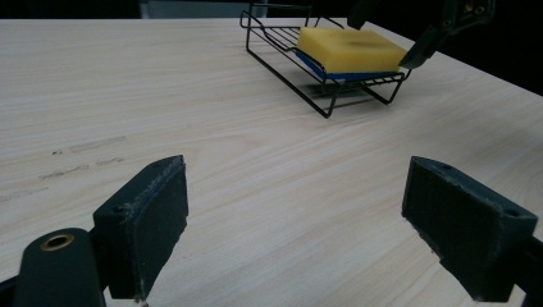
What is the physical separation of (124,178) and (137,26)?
1.087 feet

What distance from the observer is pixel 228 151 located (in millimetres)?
244

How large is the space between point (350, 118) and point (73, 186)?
0.27 metres

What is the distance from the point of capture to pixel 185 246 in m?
0.17

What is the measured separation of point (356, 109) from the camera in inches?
13.27

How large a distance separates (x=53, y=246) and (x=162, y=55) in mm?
356

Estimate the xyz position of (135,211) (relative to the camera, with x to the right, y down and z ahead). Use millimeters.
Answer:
(-32, 14, 65)

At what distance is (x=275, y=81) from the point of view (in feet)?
1.18

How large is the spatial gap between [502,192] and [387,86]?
8.02 inches

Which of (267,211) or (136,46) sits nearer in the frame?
(267,211)

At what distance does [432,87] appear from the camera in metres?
0.43

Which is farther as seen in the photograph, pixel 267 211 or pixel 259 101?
pixel 259 101

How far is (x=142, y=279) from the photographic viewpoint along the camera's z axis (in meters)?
0.07

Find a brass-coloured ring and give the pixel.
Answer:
(56, 242)

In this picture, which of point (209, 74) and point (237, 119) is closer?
point (237, 119)

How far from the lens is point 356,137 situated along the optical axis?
291 millimetres

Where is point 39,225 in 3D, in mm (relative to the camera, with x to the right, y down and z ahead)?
(-141, 44, 167)

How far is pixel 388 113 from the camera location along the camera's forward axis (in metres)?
0.34

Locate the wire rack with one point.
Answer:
[282,47]
